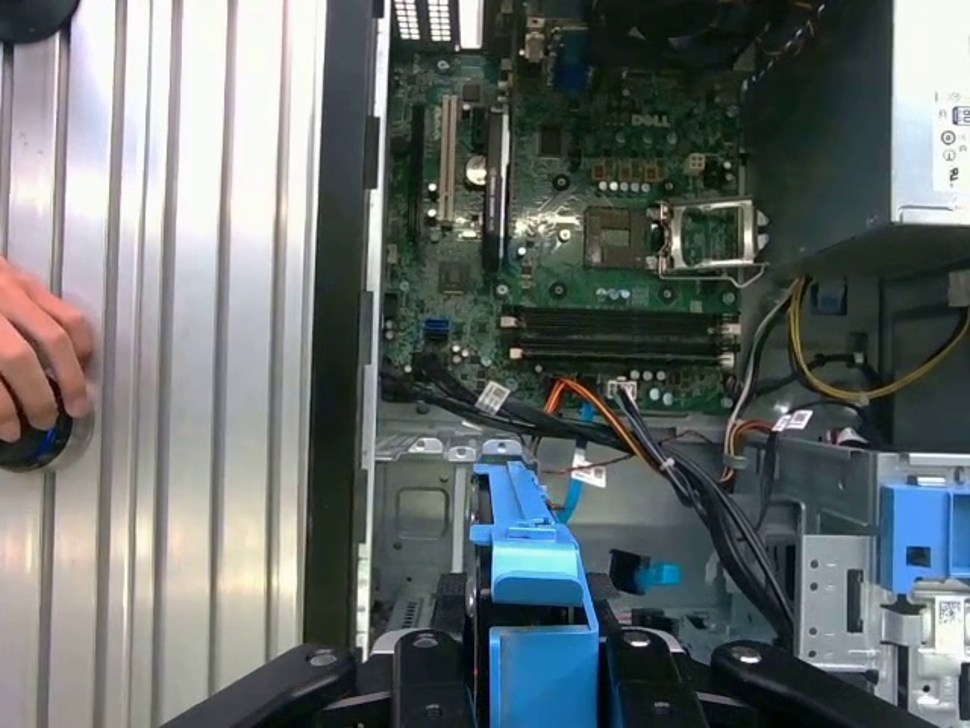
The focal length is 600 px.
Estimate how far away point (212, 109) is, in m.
0.429
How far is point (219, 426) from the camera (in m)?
0.423
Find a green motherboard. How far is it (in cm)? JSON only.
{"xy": [622, 144], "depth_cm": 41.4}
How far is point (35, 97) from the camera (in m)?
0.429
